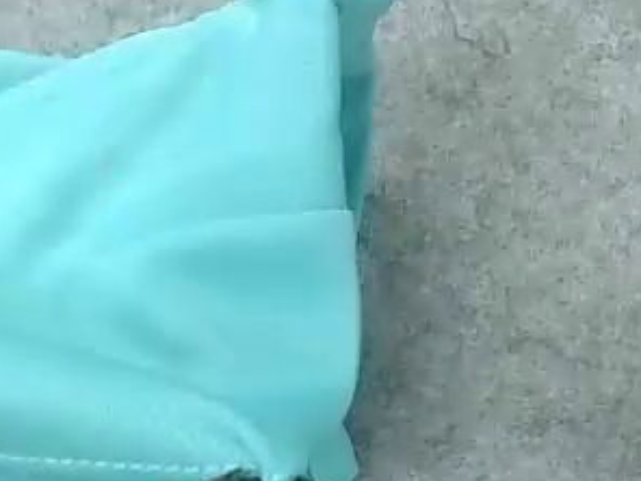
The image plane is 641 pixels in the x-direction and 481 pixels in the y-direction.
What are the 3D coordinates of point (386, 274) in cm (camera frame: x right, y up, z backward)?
(1.7, -0.9, -25.2)

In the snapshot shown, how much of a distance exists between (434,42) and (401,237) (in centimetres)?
5.3

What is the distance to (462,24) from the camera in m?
0.267

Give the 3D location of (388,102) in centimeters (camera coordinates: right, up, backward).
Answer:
(1.8, 3.6, -26.3)

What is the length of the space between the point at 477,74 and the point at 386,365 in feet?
0.263

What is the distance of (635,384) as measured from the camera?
0.809ft

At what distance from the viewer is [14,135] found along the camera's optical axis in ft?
0.722

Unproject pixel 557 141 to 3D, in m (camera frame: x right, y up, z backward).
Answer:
(0.062, 0.025, -0.260)

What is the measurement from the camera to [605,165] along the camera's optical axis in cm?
25.9

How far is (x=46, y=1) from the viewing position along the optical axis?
26.7 cm

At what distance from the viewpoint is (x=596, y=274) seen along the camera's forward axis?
0.253 metres

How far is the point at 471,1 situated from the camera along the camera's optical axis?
0.268m

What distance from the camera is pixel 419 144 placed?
260mm

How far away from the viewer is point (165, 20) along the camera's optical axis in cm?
26.6
